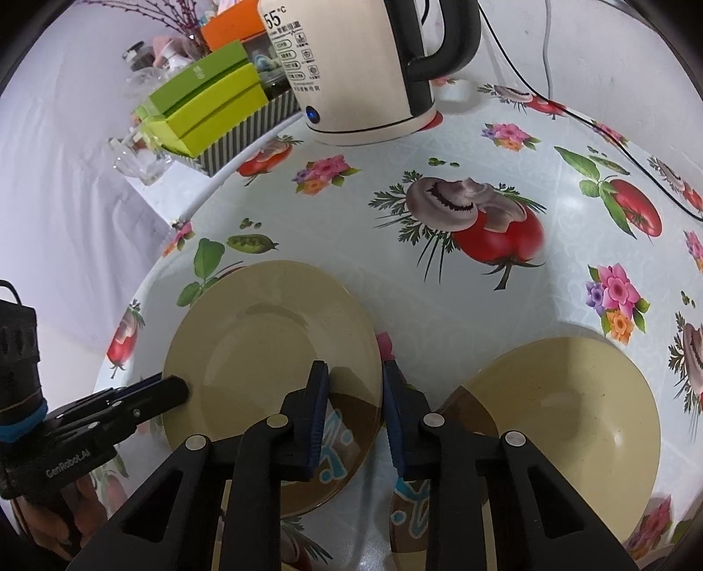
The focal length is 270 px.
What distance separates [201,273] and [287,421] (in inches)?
7.04

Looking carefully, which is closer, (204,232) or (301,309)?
(301,309)

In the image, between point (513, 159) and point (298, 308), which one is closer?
point (298, 308)

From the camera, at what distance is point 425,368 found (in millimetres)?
128

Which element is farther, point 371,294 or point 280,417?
point 371,294

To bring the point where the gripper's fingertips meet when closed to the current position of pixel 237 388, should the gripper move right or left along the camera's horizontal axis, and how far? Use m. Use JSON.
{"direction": "left", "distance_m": 0.068}

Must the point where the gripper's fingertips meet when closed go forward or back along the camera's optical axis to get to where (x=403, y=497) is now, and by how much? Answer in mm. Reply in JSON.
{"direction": "back", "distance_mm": 42}

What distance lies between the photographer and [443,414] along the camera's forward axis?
98 millimetres

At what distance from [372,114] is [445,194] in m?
0.104

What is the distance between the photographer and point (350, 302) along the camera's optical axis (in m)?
0.132

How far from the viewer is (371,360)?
0.386 feet

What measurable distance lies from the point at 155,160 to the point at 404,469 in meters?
0.645

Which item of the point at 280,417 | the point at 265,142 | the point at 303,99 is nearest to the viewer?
the point at 280,417

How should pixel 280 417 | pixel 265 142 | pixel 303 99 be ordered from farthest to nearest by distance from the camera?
pixel 265 142 → pixel 303 99 → pixel 280 417

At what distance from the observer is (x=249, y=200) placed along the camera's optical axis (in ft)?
0.760

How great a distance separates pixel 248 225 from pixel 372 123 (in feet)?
0.471

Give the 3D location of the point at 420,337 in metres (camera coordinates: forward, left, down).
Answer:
(0.136, -0.036, 0.020)

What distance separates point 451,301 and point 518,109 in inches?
10.59

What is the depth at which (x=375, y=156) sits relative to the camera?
0.212 metres

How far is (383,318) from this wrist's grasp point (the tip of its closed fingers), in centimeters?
3.5

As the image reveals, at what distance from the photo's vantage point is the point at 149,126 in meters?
0.329

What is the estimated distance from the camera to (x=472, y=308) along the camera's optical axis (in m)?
0.134

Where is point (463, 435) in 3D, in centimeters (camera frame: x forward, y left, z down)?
(7.0, -3.4, 4.2)

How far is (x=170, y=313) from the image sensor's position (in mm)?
199

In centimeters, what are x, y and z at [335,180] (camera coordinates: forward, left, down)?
(21.0, 1.3, -9.9)

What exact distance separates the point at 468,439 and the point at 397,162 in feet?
0.672

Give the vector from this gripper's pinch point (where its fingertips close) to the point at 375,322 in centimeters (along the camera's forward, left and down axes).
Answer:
(1.7, -1.2, -2.4)
